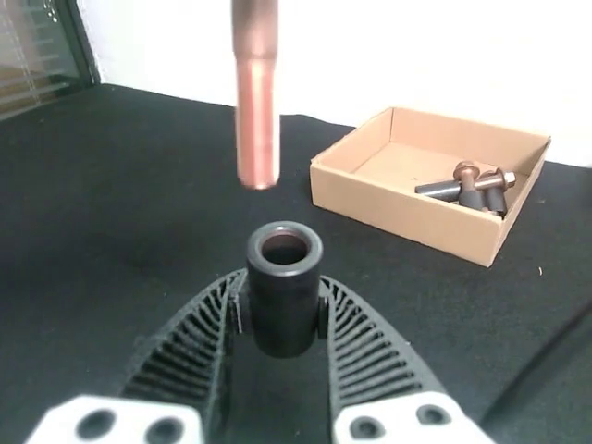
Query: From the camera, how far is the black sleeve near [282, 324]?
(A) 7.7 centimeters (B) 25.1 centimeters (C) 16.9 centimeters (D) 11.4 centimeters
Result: (D) 11.4 centimeters
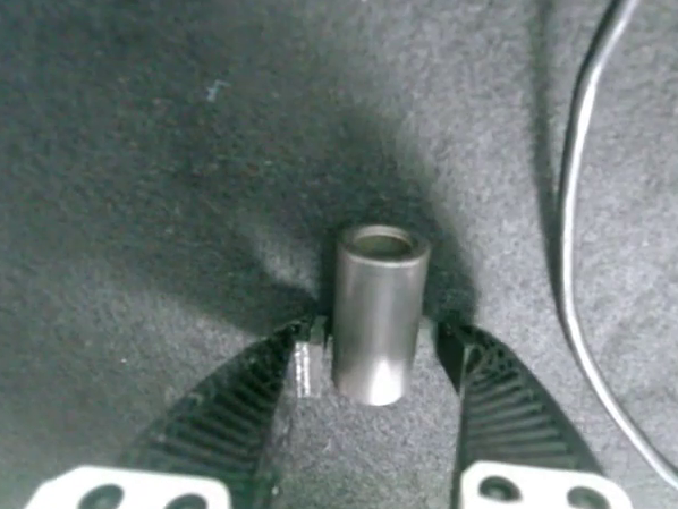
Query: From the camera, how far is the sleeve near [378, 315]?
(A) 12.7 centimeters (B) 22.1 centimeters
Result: (A) 12.7 centimeters
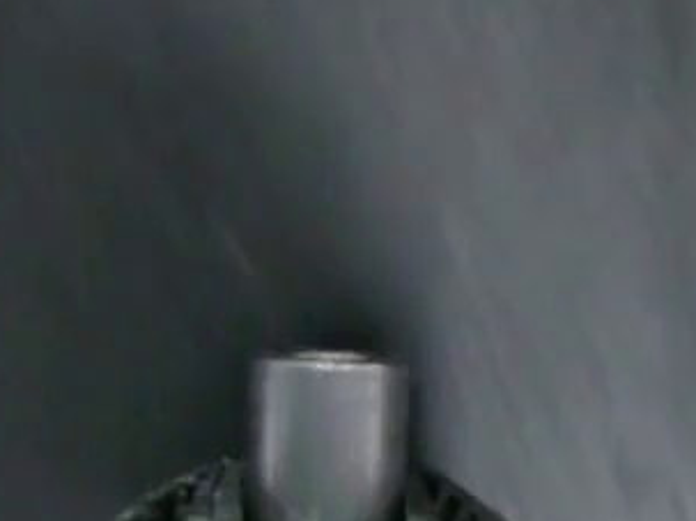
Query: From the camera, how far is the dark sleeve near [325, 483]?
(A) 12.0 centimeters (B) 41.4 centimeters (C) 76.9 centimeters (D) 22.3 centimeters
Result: (A) 12.0 centimeters
